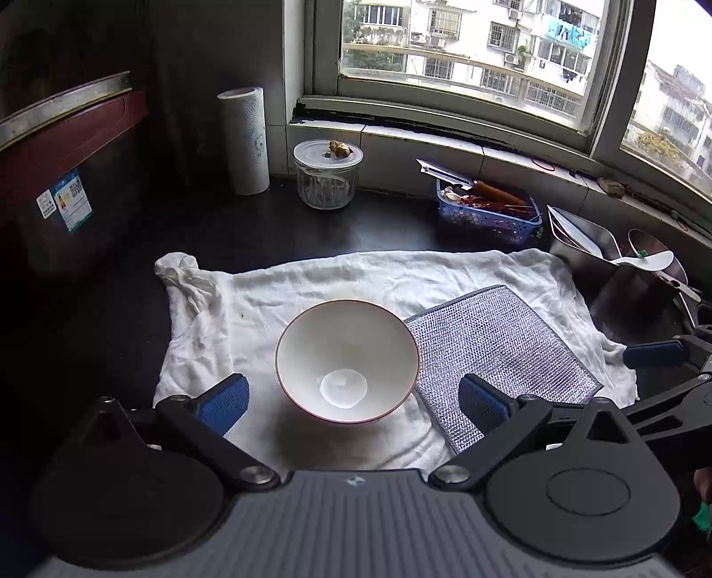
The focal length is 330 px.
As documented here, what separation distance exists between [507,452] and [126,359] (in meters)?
0.37

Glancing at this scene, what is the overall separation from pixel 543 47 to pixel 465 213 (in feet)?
1.22

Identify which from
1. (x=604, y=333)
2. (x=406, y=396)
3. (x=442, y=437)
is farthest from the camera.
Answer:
(x=604, y=333)

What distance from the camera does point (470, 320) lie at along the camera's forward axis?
1.183ft

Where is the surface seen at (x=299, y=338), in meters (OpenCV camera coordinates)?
(-0.048, 0.042, 0.278)

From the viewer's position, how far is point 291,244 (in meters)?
0.44

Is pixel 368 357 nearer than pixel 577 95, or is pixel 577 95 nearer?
pixel 368 357

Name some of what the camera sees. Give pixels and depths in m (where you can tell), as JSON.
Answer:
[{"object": "window", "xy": [468, 53]}, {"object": "rumpled white towel", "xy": [312, 285], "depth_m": 0.391}, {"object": "dark counter", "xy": [250, 231], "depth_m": 0.458}]

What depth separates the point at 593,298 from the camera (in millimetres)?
407

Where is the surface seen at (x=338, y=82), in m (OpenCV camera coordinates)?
(-0.031, -0.375, 0.522)

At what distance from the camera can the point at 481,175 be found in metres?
0.49

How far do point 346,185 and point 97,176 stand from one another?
0.35 meters

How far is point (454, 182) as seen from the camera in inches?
19.07

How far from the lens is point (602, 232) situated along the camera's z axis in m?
0.44

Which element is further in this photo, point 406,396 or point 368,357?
point 368,357

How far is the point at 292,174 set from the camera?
0.56 meters

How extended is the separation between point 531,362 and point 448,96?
0.46 meters

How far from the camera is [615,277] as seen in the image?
39.7 centimetres
